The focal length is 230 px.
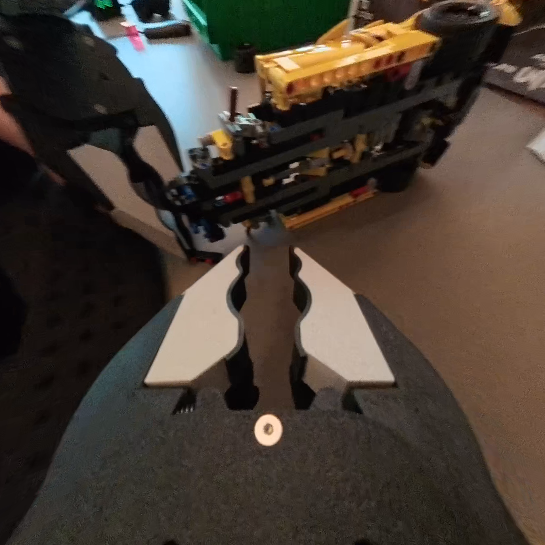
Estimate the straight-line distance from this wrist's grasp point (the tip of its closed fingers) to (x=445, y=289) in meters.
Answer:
0.148

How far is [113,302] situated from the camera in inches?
6.78

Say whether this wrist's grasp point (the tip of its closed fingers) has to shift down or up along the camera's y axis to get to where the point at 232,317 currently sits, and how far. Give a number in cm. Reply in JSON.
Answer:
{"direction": "down", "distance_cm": 3.2}

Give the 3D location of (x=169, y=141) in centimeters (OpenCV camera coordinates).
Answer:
(-8.4, -10.6, 18.5)

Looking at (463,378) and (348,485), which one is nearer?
(348,485)

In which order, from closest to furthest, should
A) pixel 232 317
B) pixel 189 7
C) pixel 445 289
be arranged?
pixel 232 317 < pixel 445 289 < pixel 189 7

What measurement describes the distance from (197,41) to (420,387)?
70.2 centimetres

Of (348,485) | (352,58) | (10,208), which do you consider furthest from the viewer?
(10,208)

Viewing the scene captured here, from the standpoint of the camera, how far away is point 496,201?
23.0 cm

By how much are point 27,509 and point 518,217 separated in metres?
0.413

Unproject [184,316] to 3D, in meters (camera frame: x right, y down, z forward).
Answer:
(-0.032, 0.016, 0.084)

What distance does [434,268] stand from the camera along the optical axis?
0.196m

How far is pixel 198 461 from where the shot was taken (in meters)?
0.045

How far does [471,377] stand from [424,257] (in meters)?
0.097

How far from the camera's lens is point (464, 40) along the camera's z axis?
0.140m

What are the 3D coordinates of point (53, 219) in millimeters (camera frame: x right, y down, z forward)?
(-209, -50, 218)

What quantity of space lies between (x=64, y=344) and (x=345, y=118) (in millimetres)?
249

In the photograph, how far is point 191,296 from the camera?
93 millimetres

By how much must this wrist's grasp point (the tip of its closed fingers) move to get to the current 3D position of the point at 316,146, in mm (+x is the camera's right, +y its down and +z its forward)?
(32, -75, 11)

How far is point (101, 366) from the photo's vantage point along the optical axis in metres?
0.150

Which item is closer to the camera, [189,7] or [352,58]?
[352,58]

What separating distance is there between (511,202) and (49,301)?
1.386 ft

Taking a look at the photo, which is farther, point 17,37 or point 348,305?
point 17,37

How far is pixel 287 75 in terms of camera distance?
12.1 cm

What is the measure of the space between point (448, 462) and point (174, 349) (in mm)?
74

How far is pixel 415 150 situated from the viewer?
21.5 cm

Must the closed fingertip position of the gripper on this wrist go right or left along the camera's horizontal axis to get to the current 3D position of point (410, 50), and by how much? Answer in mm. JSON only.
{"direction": "right", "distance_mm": 81}
